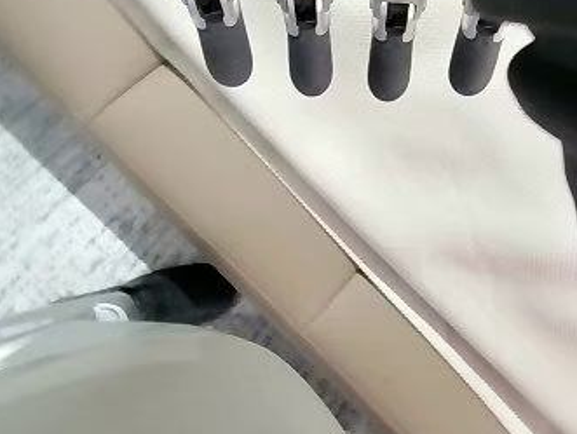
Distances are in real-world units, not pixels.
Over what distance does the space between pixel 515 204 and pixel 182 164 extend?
0.24 m

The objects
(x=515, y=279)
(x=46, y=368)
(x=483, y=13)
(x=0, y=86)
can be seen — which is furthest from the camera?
(x=0, y=86)

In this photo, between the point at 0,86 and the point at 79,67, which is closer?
the point at 79,67

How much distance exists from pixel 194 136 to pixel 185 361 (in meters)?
0.24

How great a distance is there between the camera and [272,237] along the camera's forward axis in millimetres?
418

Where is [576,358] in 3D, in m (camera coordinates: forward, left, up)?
(0.343, -0.187, -0.092)

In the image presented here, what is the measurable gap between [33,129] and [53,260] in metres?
0.14

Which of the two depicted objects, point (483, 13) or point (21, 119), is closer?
point (483, 13)

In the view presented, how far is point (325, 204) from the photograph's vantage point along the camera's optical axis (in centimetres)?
39.3

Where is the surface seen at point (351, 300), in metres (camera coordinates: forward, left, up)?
(0.425, -0.050, -0.065)

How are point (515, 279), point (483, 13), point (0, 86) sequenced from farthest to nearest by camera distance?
point (0, 86) → point (515, 279) → point (483, 13)

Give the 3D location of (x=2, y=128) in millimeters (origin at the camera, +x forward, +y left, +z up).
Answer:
(618, 305, 97)

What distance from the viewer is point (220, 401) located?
0.613ft

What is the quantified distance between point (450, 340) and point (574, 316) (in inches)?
3.94

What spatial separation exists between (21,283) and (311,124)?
0.40 m

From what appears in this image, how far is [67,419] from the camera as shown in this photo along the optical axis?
0.19 m

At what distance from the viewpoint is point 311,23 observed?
0.15m

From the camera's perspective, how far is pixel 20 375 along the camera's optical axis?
8.71 inches

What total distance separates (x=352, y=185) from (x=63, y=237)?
38.3 centimetres

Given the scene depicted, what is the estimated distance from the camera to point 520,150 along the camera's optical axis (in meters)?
0.28

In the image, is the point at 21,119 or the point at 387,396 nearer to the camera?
the point at 387,396

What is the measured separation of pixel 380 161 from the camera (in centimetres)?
34.3

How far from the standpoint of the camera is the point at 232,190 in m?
0.42
